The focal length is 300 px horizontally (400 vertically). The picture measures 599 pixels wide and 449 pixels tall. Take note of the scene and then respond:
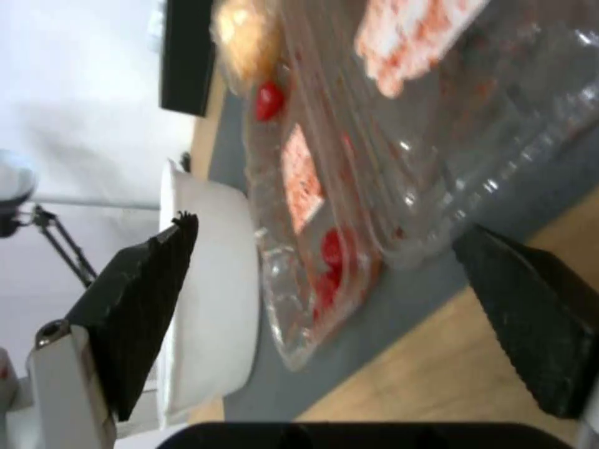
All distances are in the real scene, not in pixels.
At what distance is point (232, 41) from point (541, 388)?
298 mm

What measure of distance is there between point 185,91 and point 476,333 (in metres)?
0.632

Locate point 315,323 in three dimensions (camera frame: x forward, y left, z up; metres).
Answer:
(0.187, -0.009, -0.047)

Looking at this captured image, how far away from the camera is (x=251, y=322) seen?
310 mm

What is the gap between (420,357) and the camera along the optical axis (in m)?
0.152

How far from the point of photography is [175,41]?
0.559 metres

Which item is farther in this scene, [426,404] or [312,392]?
[312,392]

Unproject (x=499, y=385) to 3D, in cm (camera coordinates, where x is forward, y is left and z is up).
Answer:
(11.9, -7.8, -4.8)

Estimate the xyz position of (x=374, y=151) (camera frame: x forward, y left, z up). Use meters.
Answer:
(0.157, -0.038, 0.027)

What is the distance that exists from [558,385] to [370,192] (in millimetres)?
98

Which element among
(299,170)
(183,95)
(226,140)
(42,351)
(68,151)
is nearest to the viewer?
(42,351)

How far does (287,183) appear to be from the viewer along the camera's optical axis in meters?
0.236

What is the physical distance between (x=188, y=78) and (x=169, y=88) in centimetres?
4.0

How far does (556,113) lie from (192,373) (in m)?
0.291

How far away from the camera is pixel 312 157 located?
0.705ft

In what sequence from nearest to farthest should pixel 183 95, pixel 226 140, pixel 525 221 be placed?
pixel 525 221 → pixel 226 140 → pixel 183 95

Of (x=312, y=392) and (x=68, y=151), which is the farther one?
(x=68, y=151)

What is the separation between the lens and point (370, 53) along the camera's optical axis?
153 millimetres

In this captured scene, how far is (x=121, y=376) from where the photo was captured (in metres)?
0.077

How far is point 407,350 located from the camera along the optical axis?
0.522 ft

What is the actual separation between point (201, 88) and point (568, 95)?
0.630 meters

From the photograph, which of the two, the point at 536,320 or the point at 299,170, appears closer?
the point at 536,320

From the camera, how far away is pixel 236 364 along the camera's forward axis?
1.047ft
